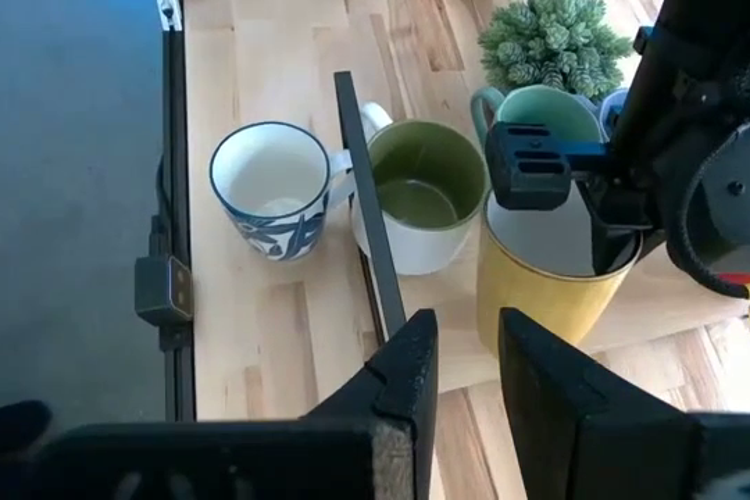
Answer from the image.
1. Should the TCP slide left or right to align with the olive-lined white mug seen at (420,195)?
left
2. Tell me whether the thin black bar seen at (371,243) is left or right of the end effector.
left
3. How far in front of the end effector tip, along its axis, is the blue-flowered white mug seen at (271,188)?
295 mm
4. what is distance of the olive-lined white mug seen at (420,195) to the camera
409 mm
5. How far into the scene is the yellow mug seen at (552,284), counting from the camera?
248 mm
6. How far to the left or right of where the gripper is pointing is the blue-flowered white mug seen at (271,188)?
left: 149 mm
7. Check whether the yellow mug seen at (552,284) lies right of the TCP.
yes
